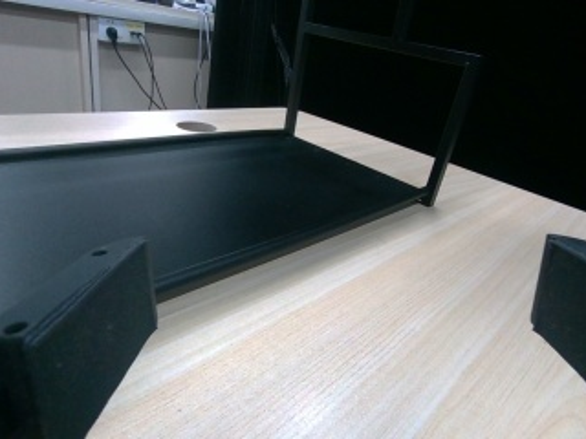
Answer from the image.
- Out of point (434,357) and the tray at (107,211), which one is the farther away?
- Farther: the tray at (107,211)
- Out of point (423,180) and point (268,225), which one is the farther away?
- Farther: point (423,180)
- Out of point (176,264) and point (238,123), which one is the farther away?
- Farther: point (238,123)
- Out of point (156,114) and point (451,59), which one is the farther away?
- Farther: point (156,114)
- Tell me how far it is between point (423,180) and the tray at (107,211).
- Looks like 33.4 centimetres.
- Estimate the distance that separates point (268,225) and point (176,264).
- Just about 7.6 centimetres.
